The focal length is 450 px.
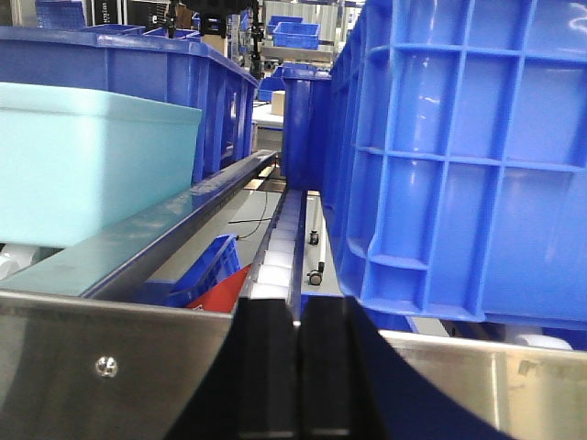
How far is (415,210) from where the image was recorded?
232 mm

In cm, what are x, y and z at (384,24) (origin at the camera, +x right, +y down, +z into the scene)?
(4.5, -8.9, 22.5)

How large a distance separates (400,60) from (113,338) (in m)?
0.17

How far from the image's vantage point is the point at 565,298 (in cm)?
24.9

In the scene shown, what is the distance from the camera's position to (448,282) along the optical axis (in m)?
0.24

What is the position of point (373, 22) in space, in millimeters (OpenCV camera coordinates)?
(43, -97, 243)

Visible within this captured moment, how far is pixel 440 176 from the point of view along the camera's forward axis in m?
0.22

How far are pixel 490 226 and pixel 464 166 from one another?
34 millimetres

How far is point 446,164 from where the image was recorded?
0.719 feet

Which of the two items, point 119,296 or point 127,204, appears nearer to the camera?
point 119,296

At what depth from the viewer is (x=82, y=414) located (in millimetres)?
180

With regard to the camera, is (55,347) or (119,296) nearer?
(55,347)

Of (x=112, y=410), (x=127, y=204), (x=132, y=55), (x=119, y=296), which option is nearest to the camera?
(x=112, y=410)

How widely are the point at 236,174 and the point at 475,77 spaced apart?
1.552 feet

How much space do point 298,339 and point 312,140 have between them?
61.2cm

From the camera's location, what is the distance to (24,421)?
182 mm

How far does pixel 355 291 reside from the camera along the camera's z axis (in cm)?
28.2

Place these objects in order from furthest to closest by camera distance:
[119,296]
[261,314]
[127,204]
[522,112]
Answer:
[127,204]
[119,296]
[522,112]
[261,314]

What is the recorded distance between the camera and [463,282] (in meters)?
0.24

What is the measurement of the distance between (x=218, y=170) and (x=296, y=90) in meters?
0.16

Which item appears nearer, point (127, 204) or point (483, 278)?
point (483, 278)

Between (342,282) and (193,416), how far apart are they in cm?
23.2

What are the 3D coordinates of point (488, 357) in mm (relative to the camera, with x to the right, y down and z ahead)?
(83, 65, 196)
